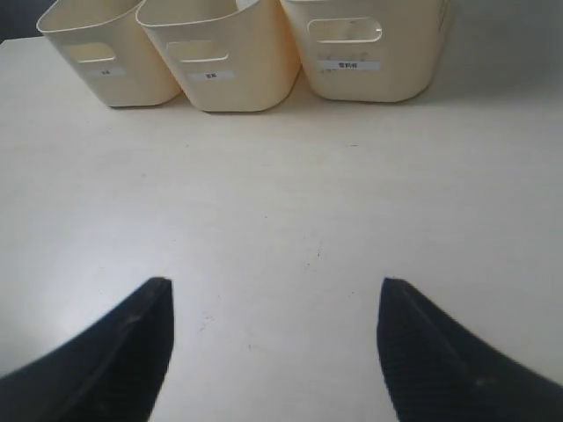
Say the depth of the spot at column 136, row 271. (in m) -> Estimated at 0.464 m.
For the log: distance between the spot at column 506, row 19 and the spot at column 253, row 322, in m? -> They're about 0.487 m apart.
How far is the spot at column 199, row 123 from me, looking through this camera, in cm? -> Approximately 60.1 cm.
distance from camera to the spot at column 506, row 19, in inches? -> Close to 21.9 in.
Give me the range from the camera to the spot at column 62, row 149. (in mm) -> Close to 655 mm.
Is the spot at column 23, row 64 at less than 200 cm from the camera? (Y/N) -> Y
